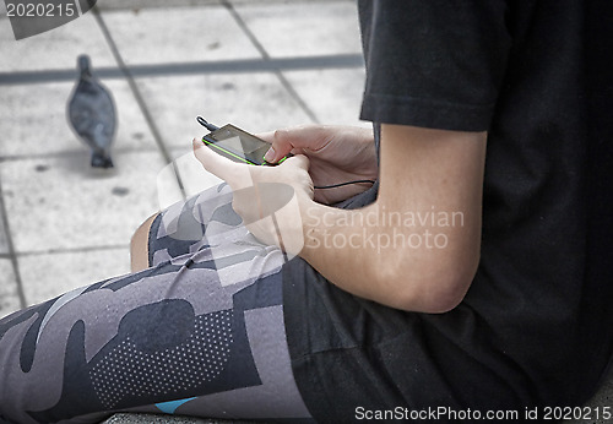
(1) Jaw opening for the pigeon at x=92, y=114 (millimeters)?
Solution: 108 millimeters
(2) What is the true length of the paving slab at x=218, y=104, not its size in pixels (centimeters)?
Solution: 39.1 centimeters
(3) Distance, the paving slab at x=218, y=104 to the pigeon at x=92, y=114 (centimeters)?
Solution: 42.1 centimeters
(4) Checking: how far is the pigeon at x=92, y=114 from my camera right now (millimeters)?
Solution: 3115 millimeters
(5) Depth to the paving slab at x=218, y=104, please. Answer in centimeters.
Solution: 343.0 centimeters
